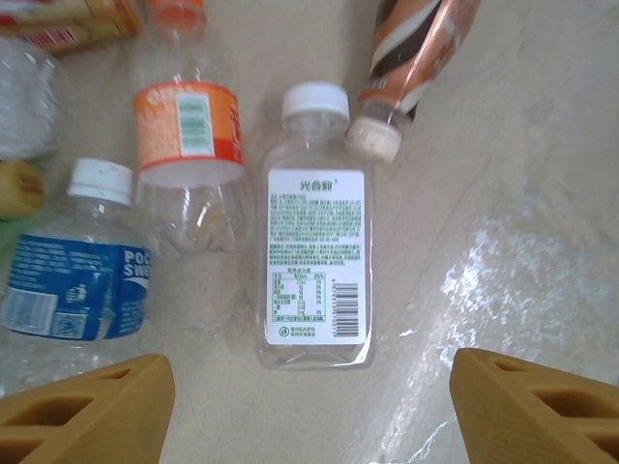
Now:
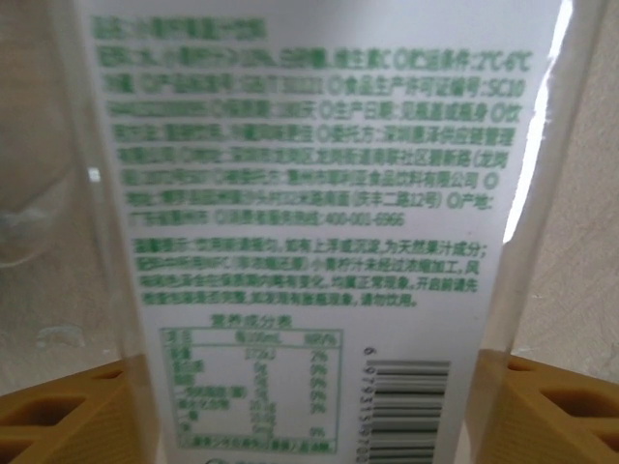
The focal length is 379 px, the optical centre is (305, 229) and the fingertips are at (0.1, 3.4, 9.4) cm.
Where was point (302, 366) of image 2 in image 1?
[313, 286]
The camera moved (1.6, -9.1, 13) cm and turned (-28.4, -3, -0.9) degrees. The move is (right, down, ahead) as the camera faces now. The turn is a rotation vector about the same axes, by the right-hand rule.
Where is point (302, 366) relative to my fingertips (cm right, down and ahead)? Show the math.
Same point in image 1: (313, 286)
Lens distortion: small
With the camera's turn undone = (313, 286) rotated by (28.4, 3, 0.9) degrees = (335, 92)
Parallax in y = 92 - 366 = -274 px
Pixels from centre = 92 - 229 = -137 px
Depth = (focal length * move down - pixels from centre * move ahead) / parallax = (379 * (-9.1) - (-137) * 13) / (-274) = (-3448.9 - (-1781)) / (-274) = -1667.9 / (-274) = 6.1 cm
Right of the camera = (x - centre x) * depth / focal length = (302 - 305) * 6.1 / 379 = 0.0 cm
Down from the camera = (y - centre y) * depth / focal length = (366 - 229) * 6.1 / 379 = 2.2 cm
Offset = (right, down, depth) - fingertips = (0.0, 2.2, 6.1) - (0.1, 3.4, 9.4) = (-0.1, -1.2, -3.3) cm
If I closed now, would that point be between the fingertips? no
